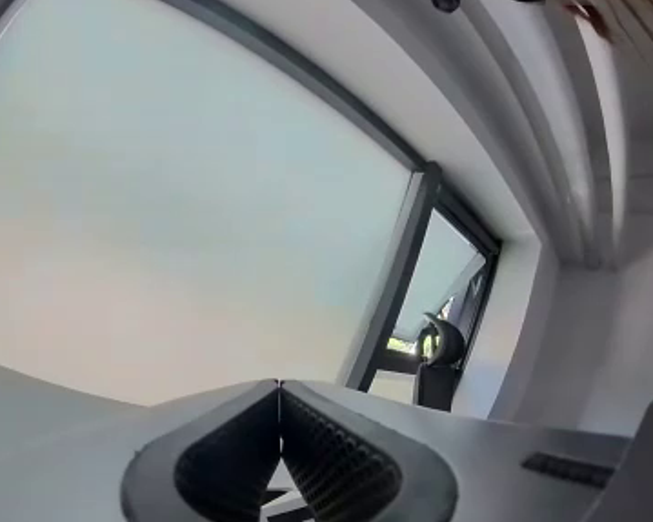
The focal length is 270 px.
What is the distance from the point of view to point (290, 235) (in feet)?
3.028

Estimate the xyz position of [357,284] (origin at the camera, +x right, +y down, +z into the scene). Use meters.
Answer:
(0.128, 0.098, 1.133)

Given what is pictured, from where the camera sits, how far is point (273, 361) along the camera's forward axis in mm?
951

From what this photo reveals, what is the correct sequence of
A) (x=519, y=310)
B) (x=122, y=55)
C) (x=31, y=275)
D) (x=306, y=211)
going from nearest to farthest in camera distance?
1. (x=31, y=275)
2. (x=122, y=55)
3. (x=306, y=211)
4. (x=519, y=310)

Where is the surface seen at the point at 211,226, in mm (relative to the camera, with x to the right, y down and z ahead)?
(-339, -102, 763)

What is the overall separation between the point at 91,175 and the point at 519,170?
1.686 meters

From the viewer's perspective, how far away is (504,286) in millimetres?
1597

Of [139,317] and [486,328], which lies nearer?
[139,317]

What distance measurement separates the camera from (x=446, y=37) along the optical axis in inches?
29.19

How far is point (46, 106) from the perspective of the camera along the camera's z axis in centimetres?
43.0

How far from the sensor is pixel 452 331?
0.811m

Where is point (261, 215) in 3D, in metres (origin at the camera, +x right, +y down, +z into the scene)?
(-0.208, -0.146, 0.851)

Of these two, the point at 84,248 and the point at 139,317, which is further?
the point at 139,317

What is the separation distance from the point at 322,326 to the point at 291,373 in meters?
0.217

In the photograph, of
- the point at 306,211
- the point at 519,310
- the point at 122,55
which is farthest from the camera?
the point at 519,310

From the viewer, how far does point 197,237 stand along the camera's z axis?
0.740 meters

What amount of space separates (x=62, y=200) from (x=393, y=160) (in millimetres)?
1216

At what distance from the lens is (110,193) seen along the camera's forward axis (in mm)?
579

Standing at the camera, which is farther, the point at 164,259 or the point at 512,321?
the point at 512,321

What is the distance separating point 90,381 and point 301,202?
88.6 cm

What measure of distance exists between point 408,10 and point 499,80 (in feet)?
1.455

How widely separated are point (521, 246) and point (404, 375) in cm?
107.1

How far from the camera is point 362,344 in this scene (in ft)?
3.662
